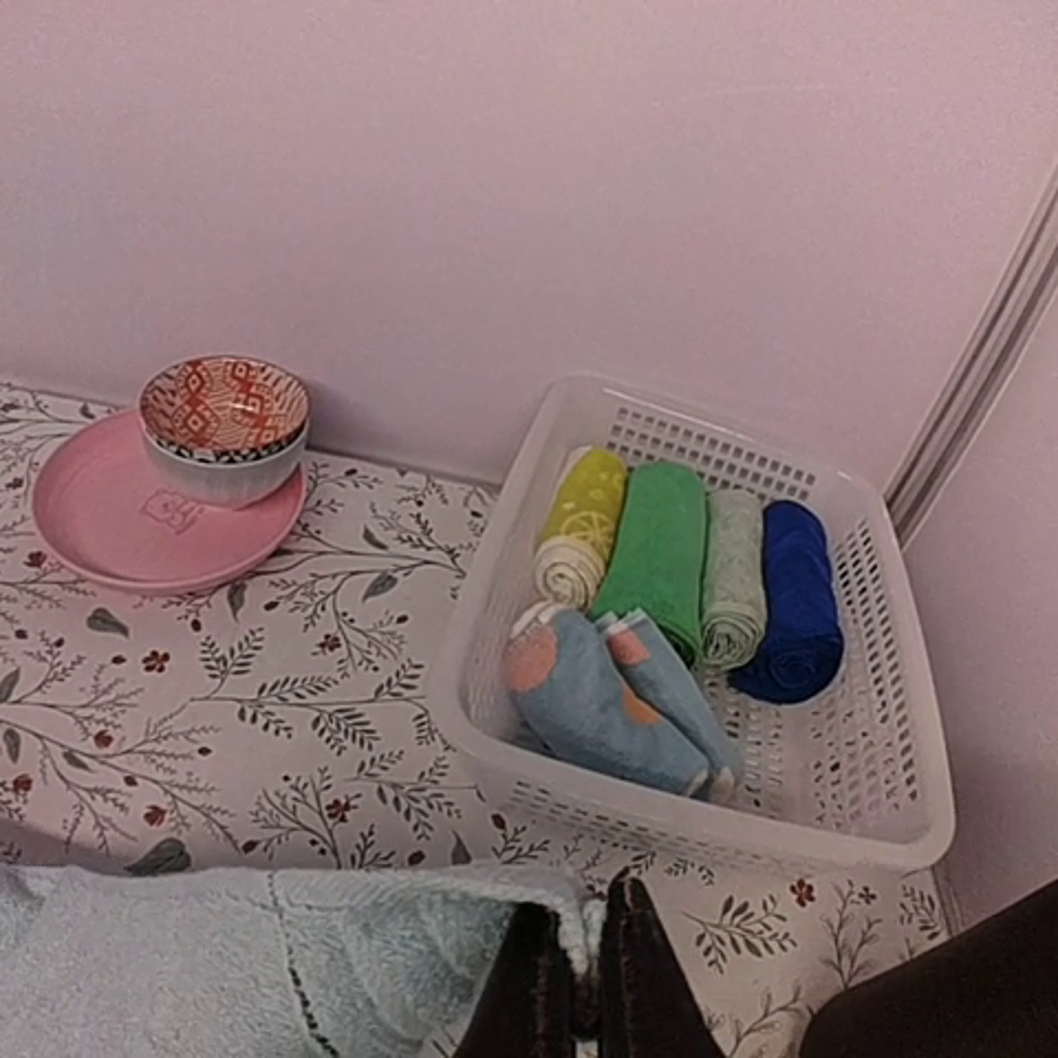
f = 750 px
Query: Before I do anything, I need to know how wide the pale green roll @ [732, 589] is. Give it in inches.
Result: 1.5 in
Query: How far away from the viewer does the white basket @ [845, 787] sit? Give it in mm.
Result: 402 mm
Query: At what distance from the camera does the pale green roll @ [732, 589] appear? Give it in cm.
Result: 47.2 cm
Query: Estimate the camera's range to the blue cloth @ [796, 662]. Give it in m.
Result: 0.466 m
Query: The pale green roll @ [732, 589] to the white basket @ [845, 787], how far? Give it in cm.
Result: 14.4 cm
